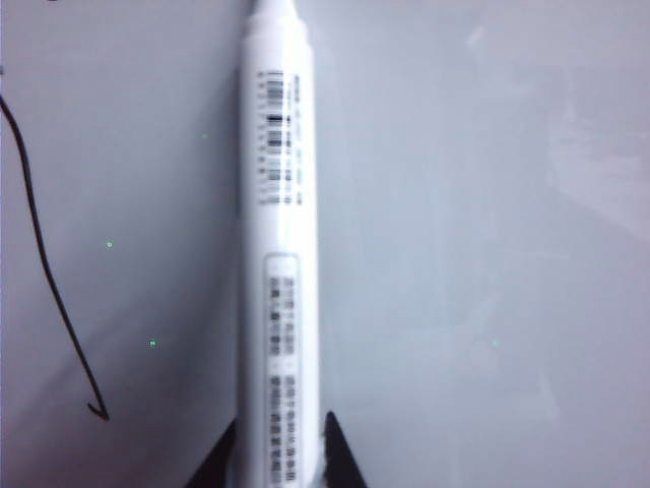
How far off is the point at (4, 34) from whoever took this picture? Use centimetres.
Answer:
11.3
